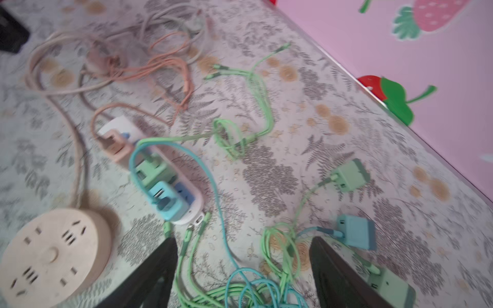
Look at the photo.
Toward which side of the frame must the blue plug at <167, 200> be moved to get to the round pink socket hub at <53, 253>? Pick left or right.
a: left
b: right
a
To be placed on the round pink socket hub at <53, 253>, does the blue plug at <167, 200> have to go down or up in the frame?
a: down
b: up
a
